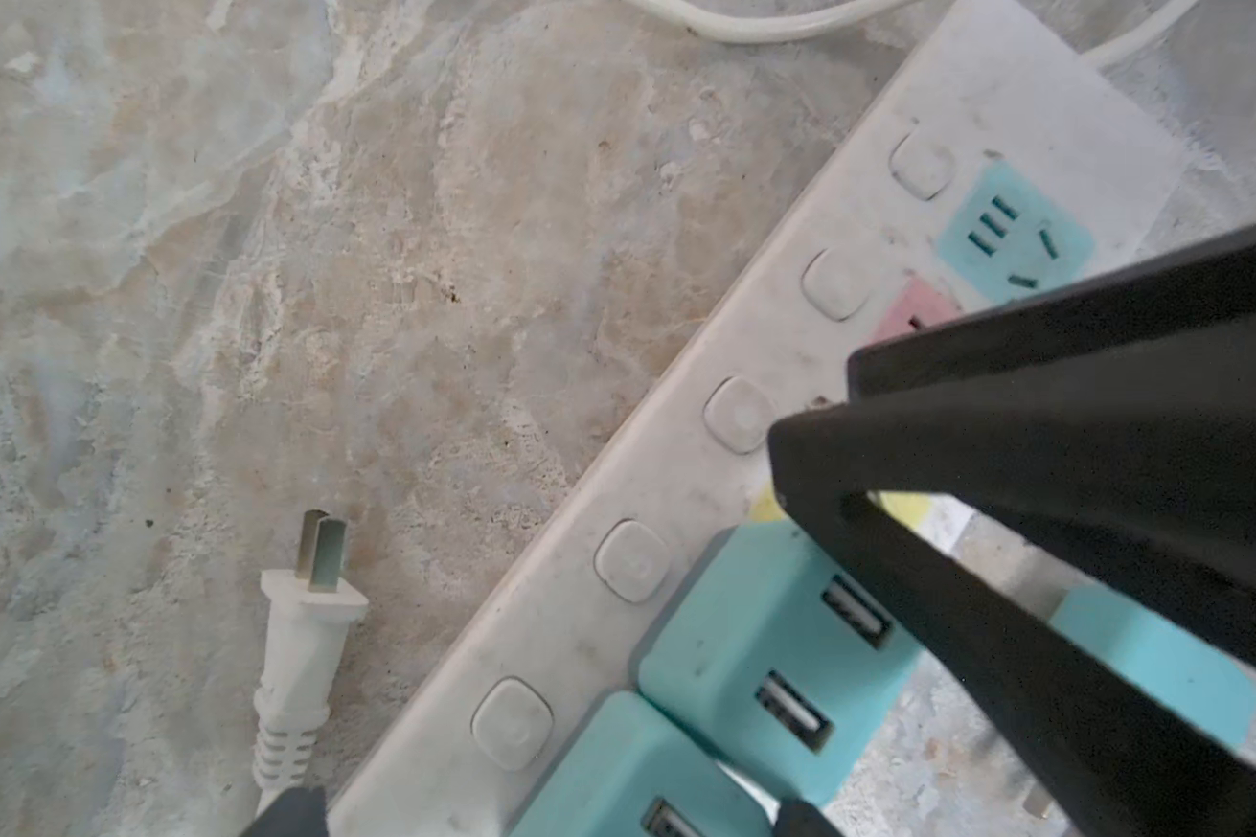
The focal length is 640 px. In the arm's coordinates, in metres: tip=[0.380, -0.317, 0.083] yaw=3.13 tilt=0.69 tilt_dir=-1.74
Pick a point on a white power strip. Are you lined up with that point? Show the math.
White power strip: at (992, 96)
Going straight down, the gripper lands at: (526, 745)
Error right in the image ≈ 0.126 m
Error up in the image ≈ 0.151 m
Image right, in the arm's axes = (cos(yaw), sin(yaw)) = (cos(3.13), sin(3.13)) = (-1.000, 0.012)
Image up, in the arm's axes = (-sin(yaw), cos(yaw)) = (-0.012, -1.000)
Move = error right * image right + error up * image up = 0.126 * (-1.000, 0.012) + 0.151 * (-0.012, -1.000) = (-0.128, -0.149) m
Goal = tip + move = (0.380, -0.317) + (-0.128, -0.149) = (0.252, -0.466) m
Distance to move = sqrt((-0.128)^2 + (-0.149)^2) = 0.196 m
Lined up (within 0.02 m)? 0.196 >= 0.02, so no
